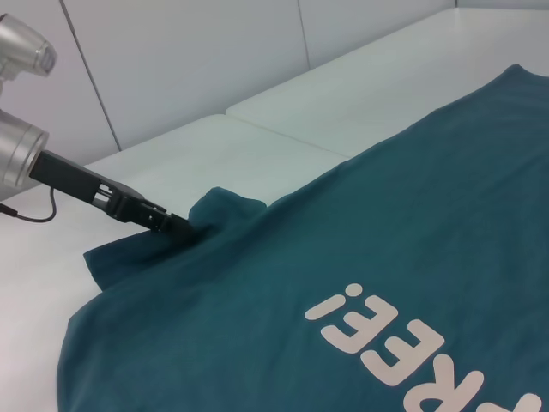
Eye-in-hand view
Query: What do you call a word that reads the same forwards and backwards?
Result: It is called a palindrome.
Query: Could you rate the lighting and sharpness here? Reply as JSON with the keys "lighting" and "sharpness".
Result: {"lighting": "bright and even", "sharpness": "slightly soft"}
Query: distance camera the white wall near (190, 60)
Tell me briefly.
Result: The camera is 875 mm from the white wall near (190, 60).
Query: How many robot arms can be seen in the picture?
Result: There is one robot arm, coming in from the left side.
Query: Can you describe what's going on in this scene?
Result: A robot arm with a black gripper reaches in from the left and touches the edge of a dark teal piece of fabric. The fabric, which looks like a garment with pale printed lettering, is spread over a white surface. Plain white panels stand behind it.
